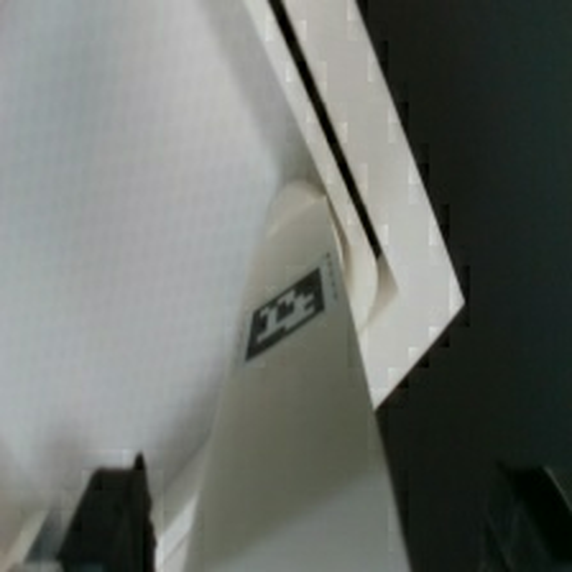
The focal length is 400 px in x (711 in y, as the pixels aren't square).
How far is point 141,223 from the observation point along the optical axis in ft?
0.604

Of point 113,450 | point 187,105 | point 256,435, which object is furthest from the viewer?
point 113,450

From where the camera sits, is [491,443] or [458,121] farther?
[491,443]

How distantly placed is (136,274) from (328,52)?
105mm

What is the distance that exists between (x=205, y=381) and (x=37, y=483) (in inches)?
3.62

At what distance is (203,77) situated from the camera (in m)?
0.174

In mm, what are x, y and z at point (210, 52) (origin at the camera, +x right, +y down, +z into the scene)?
(-34, -55, 172)

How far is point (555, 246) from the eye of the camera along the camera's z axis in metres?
0.194

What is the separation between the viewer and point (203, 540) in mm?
64

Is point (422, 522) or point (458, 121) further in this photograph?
point (422, 522)

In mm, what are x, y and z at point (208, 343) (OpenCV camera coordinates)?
(-40, 17, 196)

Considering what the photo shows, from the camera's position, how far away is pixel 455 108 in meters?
0.181

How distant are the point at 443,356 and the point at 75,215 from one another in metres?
0.179

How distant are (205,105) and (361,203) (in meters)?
0.071

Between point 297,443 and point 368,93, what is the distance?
10.3 cm

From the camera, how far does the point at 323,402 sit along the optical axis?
0.233 feet

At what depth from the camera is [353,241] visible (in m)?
0.161

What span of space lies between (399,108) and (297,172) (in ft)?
0.157

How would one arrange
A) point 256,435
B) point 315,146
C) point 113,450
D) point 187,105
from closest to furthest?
point 256,435
point 315,146
point 187,105
point 113,450

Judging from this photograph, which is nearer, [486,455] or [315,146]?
[315,146]

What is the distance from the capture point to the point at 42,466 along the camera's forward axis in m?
0.204

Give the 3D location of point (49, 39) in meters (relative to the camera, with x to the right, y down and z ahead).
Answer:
(-0.100, -0.057, 0.169)

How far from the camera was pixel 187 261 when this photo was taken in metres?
0.188
